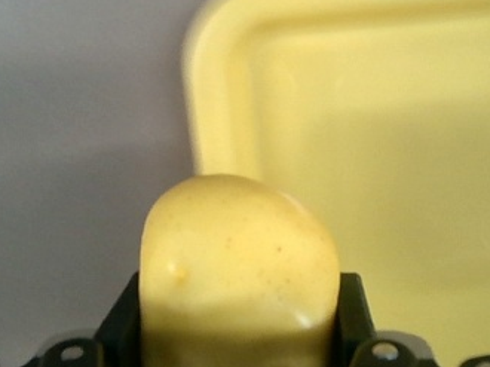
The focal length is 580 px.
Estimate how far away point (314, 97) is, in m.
0.273
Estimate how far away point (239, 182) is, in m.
0.156
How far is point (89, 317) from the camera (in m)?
0.297
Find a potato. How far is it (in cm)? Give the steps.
Location: (239, 268)
Edges: (141, 316), (331, 321)
Size in the image = √((331 − 141)² + (321 − 316)²) = 190 px
Physical size ≈ 4.6 cm
Depth = focal length × physical size / size in the image = 580 × 4.6 / 190 = 14.0 cm
